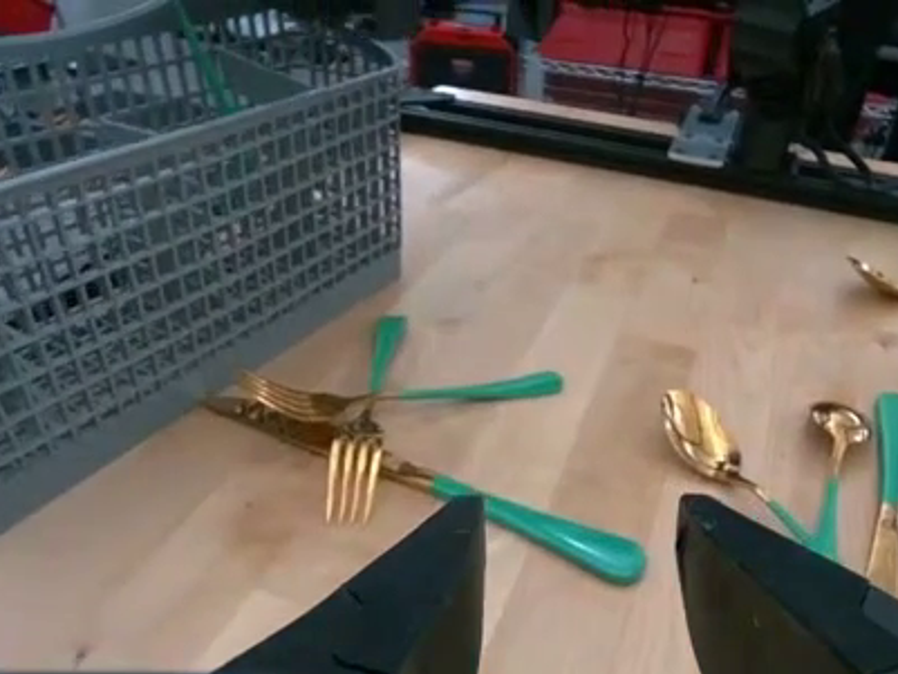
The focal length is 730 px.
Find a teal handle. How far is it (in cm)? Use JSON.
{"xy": [599, 549], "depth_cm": 30.0}
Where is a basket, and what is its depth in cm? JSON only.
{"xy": [81, 260], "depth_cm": 28.7}
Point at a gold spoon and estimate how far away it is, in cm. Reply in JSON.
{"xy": [896, 289], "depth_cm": 50.1}
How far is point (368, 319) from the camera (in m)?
0.44
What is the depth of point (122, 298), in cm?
31.1
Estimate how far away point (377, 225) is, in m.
0.44
